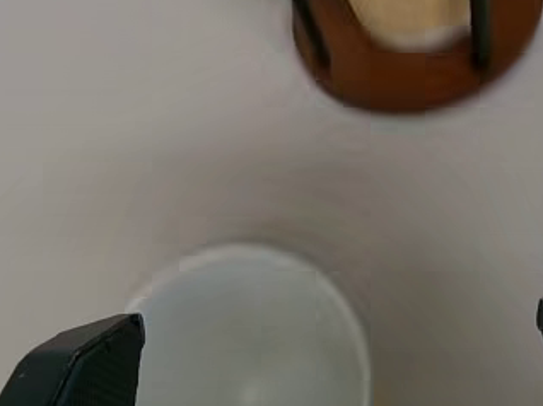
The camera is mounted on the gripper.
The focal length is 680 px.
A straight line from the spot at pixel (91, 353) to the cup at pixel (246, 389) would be 148 mm long.
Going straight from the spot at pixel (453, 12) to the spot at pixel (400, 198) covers 71 mm.
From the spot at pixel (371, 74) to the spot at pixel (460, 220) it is 71 mm.
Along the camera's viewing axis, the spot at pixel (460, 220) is 250 mm out.
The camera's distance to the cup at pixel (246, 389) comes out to 220 mm.
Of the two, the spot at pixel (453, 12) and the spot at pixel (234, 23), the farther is the spot at pixel (234, 23).
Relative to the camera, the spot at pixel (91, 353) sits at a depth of 79 mm.
